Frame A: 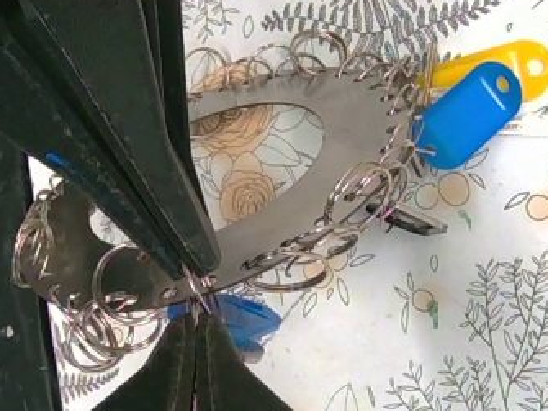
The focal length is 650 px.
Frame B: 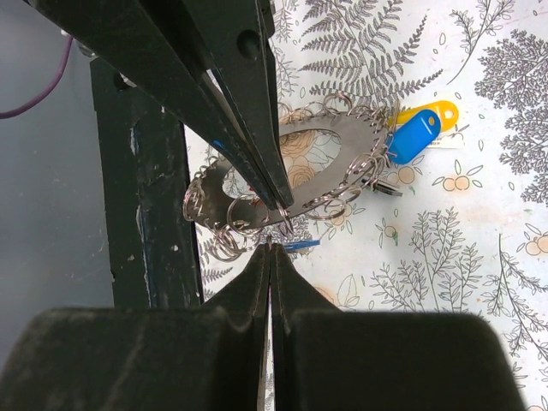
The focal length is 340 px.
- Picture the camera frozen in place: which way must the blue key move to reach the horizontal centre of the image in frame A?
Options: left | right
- left
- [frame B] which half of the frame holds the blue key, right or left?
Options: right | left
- right
